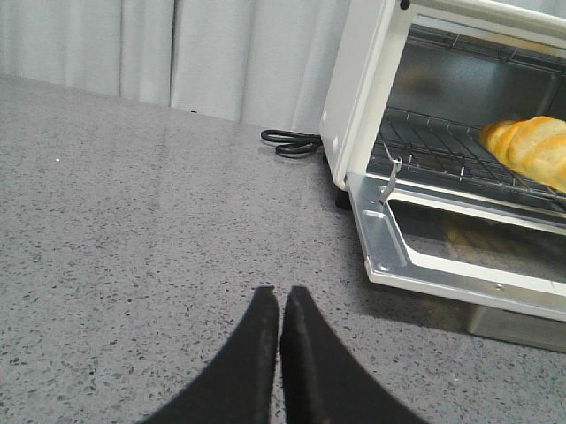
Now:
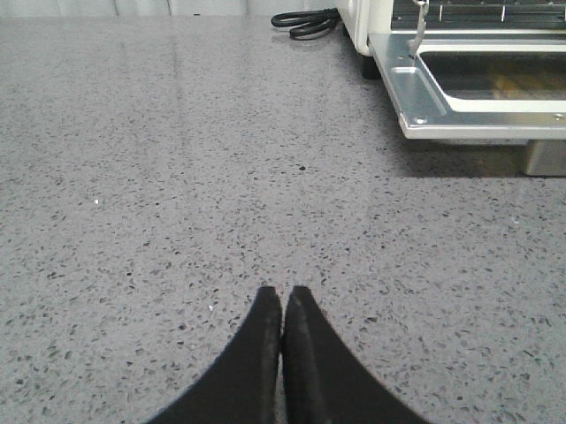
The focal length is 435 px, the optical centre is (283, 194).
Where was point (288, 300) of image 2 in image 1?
on the gripper
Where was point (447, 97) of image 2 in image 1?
[408, 249]
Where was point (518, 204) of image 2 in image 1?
[459, 361]
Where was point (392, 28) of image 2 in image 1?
[367, 171]
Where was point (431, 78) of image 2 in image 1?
[396, 227]
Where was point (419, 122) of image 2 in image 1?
[382, 269]
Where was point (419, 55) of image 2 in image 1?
[388, 202]
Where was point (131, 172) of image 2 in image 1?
[109, 262]
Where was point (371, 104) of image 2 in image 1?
[340, 234]
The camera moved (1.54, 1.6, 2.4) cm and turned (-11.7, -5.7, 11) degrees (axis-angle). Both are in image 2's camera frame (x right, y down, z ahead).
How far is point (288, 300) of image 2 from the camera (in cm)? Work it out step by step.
Same point in image 1: it moves with the camera, so can't triangulate
Estimated depth: about 10.2 cm
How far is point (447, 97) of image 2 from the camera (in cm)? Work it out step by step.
Same point in image 1: (408, 249)
Lens distortion: small
Without the rotation = (408, 249) rotated by (11.7, 5.7, -11) degrees = (456, 131)
Disparity in y = 131 - 97 = 34 px
Pixels from centre = 131 - 194 = -63 px
Depth = (focal length * move down - pixels from centre * move ahead) / disparity = (435 * 1.6 - (-63) * 2.4) / 34 = (696 - (-151.2)) / 34 = 847.2 / 34 = 24.9 cm
